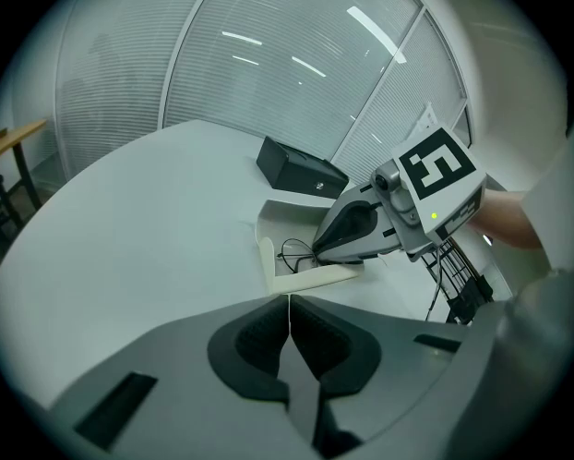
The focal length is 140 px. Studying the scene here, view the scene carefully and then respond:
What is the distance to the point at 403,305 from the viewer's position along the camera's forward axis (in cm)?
20.8

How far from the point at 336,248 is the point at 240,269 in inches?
4.56

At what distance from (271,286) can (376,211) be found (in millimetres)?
145

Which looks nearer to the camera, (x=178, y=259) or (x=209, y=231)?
(x=178, y=259)

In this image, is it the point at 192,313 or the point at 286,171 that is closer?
the point at 192,313

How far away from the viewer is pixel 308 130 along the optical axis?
0.738 m

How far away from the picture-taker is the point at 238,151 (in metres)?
0.399

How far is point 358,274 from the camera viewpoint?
189 millimetres

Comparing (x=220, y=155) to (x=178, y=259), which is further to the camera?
(x=220, y=155)

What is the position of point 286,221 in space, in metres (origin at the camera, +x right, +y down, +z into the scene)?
(-0.001, -0.012, 0.185)

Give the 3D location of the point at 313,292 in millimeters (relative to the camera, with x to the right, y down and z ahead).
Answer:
(31, 76, 159)

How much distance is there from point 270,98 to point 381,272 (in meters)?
0.898

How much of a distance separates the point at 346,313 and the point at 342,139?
3.435ft

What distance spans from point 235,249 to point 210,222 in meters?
0.053

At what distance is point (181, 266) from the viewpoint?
11.8cm

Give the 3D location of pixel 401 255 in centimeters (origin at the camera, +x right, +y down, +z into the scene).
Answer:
(37.6, 8.5, 37.6)

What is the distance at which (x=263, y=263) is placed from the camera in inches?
5.89

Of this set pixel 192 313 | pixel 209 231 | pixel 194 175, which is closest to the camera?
pixel 192 313

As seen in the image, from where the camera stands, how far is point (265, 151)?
327 millimetres

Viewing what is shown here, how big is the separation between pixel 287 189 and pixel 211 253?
0.228 metres

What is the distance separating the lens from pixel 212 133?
0.445 meters

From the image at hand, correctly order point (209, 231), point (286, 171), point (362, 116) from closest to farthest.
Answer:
1. point (209, 231)
2. point (286, 171)
3. point (362, 116)

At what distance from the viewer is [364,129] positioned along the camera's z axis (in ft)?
2.538
